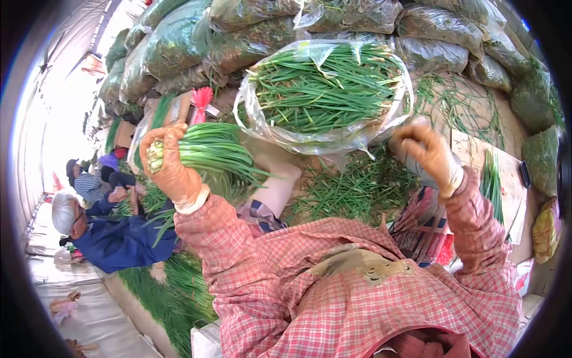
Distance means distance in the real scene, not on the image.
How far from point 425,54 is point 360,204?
89.9 centimetres

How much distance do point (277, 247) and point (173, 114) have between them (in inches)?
37.06

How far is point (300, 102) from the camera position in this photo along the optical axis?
52.0 cm

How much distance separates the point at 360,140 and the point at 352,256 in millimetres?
363

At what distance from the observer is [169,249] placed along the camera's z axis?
86.7 cm

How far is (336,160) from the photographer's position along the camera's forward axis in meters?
0.730

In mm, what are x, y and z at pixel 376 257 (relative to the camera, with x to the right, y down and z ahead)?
(172, 161, 324)

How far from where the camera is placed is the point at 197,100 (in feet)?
2.833

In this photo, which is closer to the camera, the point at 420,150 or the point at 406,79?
the point at 420,150

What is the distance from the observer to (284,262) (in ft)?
1.404

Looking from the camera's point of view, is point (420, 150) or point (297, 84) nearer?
point (420, 150)

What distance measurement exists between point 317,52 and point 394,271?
60.8 centimetres

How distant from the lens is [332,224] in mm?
512

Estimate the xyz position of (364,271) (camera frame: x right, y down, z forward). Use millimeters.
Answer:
(118, 153, 259)

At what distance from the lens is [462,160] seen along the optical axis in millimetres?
392

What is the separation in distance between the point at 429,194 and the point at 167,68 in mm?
1277

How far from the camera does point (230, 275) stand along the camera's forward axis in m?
0.242

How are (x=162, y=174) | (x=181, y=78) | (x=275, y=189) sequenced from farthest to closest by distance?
1. (x=181, y=78)
2. (x=275, y=189)
3. (x=162, y=174)

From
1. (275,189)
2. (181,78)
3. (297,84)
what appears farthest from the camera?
(181,78)

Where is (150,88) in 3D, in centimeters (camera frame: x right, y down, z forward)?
(-110.9, -70.8, 96.6)

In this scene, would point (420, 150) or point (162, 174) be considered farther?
point (420, 150)

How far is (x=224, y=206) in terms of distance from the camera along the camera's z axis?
10.17 inches

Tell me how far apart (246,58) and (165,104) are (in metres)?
0.605
